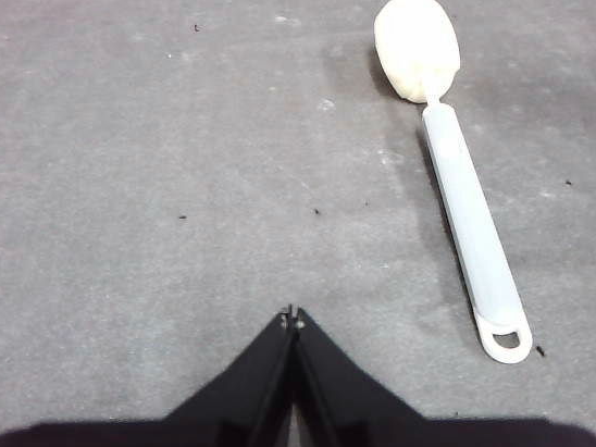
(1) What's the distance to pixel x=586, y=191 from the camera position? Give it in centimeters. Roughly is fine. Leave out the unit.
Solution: 28
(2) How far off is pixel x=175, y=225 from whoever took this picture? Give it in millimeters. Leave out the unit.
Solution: 263
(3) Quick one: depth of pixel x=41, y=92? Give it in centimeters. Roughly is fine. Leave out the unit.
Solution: 36
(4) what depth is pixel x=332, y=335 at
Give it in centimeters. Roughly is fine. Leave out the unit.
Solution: 21
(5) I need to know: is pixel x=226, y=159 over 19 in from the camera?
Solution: no
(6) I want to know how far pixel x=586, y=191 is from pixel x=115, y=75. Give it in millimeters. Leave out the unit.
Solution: 334
